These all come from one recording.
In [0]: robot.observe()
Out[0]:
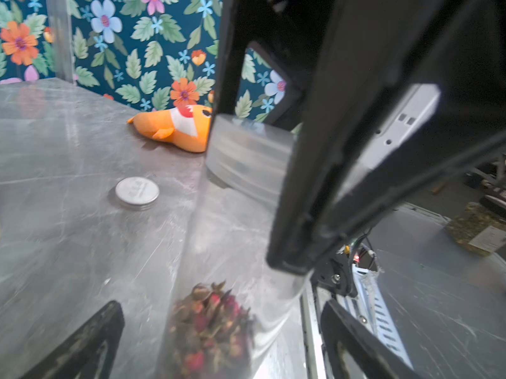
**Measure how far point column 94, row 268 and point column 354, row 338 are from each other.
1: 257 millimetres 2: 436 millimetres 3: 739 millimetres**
1

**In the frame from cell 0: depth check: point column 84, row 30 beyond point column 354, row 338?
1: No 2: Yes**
2

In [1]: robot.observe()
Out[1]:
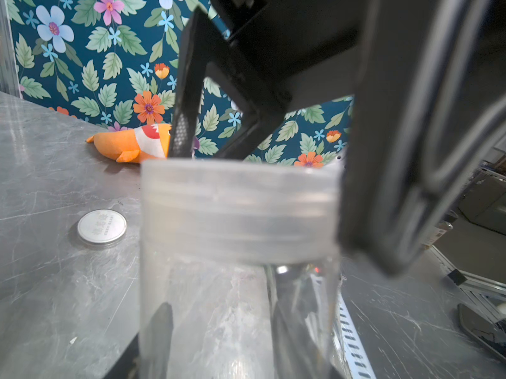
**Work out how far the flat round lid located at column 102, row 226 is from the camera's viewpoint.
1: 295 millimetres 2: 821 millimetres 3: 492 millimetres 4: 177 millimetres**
1

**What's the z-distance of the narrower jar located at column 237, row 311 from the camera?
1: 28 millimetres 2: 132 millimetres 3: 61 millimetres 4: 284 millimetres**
3

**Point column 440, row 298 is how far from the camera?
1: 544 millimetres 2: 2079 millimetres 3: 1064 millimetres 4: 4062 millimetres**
1

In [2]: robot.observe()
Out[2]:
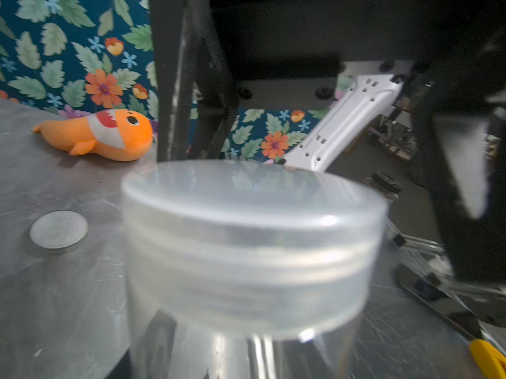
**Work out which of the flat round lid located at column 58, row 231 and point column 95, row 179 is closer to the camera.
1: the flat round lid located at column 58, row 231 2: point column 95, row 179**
1

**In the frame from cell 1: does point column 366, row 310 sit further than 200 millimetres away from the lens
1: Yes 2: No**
1

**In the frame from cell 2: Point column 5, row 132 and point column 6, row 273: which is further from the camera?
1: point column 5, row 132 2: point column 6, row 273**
1

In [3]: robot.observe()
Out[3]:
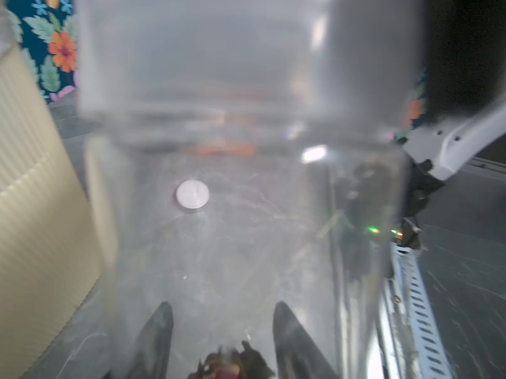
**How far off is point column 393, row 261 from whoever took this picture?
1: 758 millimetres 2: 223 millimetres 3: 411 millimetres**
3

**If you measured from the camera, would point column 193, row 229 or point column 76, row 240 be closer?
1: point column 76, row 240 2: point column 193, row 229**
1

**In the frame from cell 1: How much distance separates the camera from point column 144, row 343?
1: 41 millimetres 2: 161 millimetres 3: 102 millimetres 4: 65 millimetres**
4

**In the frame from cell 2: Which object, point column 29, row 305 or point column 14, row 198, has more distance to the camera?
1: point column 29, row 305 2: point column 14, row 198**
2

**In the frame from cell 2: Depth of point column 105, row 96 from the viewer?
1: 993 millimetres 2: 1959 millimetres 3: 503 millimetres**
3

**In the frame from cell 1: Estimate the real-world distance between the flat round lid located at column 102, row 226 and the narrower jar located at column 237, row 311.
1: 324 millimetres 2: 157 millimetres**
1

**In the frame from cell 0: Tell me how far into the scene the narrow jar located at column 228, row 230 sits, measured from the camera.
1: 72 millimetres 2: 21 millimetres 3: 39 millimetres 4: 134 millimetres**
1

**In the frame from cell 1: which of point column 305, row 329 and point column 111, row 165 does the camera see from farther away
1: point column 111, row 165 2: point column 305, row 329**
1

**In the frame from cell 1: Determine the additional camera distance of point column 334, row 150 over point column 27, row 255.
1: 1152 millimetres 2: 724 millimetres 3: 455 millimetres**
3

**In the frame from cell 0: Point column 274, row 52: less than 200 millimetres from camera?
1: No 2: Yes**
2

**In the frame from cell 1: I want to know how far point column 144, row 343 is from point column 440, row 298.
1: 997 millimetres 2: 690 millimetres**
2

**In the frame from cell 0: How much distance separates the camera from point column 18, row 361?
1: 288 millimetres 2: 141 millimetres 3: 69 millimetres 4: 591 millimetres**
2

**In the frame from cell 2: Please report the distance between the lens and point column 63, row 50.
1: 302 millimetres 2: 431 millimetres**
2

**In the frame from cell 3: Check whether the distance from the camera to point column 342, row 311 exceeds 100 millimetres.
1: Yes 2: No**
1

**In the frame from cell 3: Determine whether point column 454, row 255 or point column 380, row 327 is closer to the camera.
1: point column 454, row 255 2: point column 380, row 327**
2

